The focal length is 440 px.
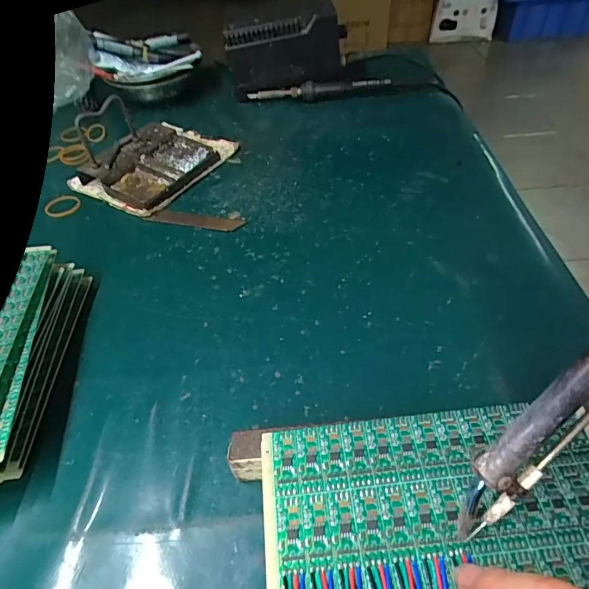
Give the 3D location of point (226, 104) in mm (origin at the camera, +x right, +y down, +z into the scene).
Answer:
(-92, -258, 591)

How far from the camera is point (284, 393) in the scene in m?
0.280

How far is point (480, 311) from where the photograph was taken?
31.2cm

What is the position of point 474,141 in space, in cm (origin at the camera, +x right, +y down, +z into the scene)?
(19.8, -16.8, 48.0)

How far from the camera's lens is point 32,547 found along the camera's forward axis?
22.8 cm

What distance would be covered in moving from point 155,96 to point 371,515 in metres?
0.567

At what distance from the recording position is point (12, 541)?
23.1 centimetres

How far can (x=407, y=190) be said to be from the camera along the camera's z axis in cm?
42.3

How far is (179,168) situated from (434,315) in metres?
0.310

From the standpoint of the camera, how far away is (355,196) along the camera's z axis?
0.423 metres

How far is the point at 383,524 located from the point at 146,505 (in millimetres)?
129

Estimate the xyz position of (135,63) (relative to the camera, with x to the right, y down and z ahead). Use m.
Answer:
(-0.212, -0.308, 0.581)

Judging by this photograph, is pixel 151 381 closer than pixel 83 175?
Yes

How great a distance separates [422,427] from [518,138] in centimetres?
225.9

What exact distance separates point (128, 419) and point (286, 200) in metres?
0.246

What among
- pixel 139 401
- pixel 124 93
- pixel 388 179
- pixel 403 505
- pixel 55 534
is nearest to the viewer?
pixel 403 505

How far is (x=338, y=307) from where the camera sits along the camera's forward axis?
32.9cm

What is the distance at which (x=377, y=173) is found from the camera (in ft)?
1.465

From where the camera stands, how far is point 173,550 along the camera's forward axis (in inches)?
8.72

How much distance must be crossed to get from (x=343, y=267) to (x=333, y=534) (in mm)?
208

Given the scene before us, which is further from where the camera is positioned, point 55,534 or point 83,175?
point 83,175

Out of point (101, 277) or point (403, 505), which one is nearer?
point (403, 505)

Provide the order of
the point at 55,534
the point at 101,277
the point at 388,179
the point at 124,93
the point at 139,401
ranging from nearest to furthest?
the point at 55,534 < the point at 139,401 < the point at 101,277 < the point at 388,179 < the point at 124,93
